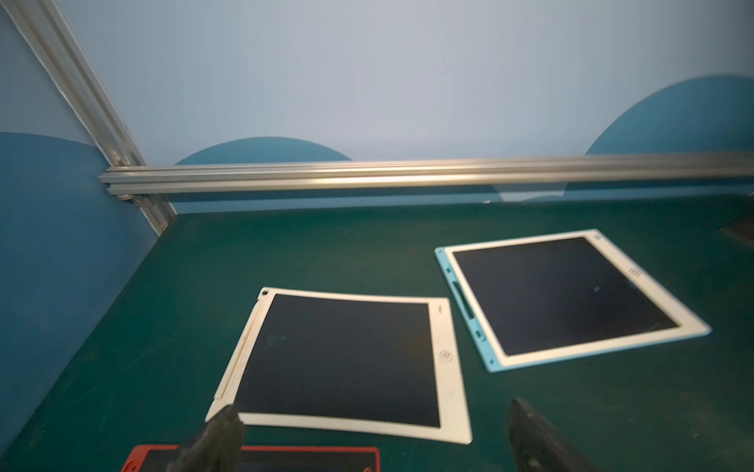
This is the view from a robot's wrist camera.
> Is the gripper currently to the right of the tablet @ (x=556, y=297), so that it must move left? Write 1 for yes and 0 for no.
0
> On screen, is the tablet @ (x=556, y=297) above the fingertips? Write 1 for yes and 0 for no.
1
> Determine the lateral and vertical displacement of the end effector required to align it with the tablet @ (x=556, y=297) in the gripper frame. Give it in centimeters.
23.4 cm right / 11.3 cm down
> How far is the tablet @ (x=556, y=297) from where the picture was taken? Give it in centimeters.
33.7 cm
